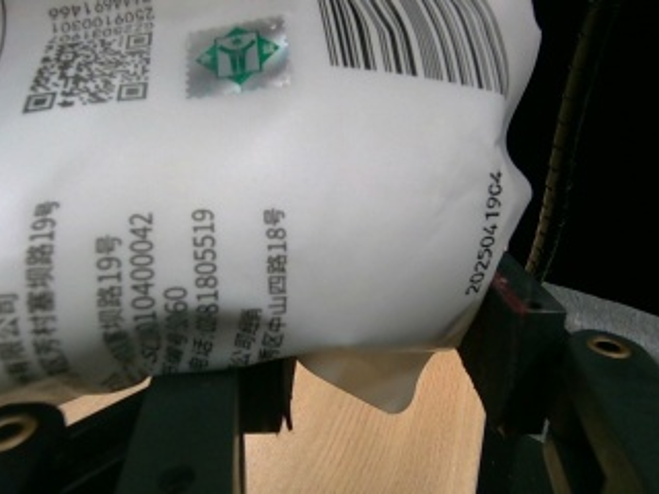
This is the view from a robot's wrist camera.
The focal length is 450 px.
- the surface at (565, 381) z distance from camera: 2.7 inches.
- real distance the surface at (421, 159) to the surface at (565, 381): 1.6 inches.
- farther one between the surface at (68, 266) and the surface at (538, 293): The surface at (538, 293).
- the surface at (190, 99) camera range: 2.3 inches.
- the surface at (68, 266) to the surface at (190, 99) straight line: 1.0 inches.
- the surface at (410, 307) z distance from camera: 2.7 inches.
